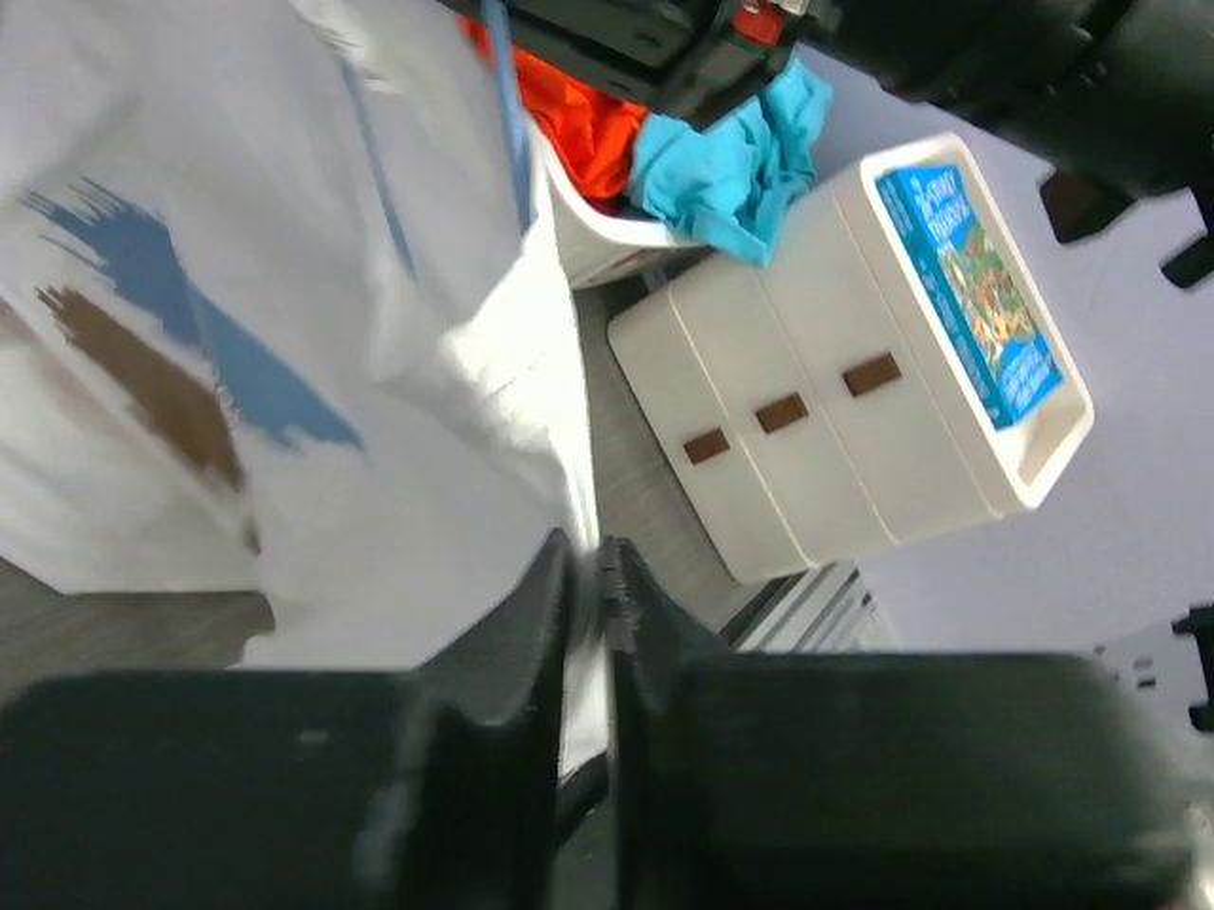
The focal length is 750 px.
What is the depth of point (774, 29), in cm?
13.4
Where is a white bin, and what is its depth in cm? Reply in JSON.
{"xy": [604, 247], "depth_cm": 49.4}
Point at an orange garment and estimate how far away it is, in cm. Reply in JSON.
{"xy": [592, 127], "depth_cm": 47.8}
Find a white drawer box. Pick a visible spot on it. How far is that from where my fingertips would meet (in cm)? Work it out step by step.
Where the fingertips would meet: at (592, 550), depth ≈ 14.9 cm
White drawer box: at (875, 450), depth ≈ 54.9 cm
Forward = object depth − fingertip depth = 54.9 − 14.9 = 40.0 cm
Right of the fingertips ≈ 20.0 cm
Down from the fingertips ≈ -2.5 cm
Total distance = √(forward² + right² + down²) = √(40.0² + 20.0² + (-2.5)²) = 44.8 cm
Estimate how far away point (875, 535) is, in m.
0.575
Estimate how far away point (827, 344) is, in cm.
54.3
